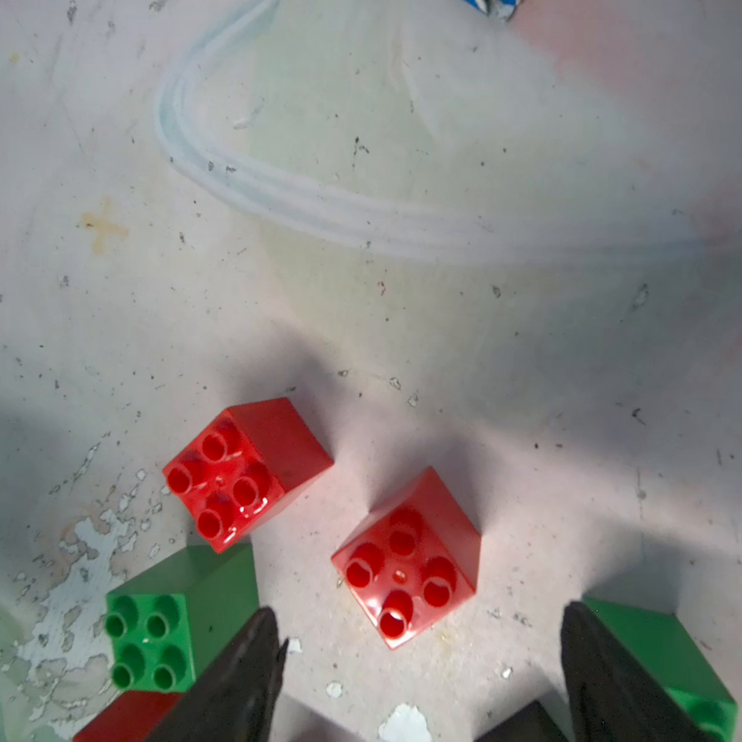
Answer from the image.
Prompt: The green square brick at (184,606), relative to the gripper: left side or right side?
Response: left

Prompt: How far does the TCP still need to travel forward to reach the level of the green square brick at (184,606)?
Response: 33 mm

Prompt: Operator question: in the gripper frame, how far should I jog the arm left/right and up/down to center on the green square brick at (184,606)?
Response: 79 mm left / 40 mm down

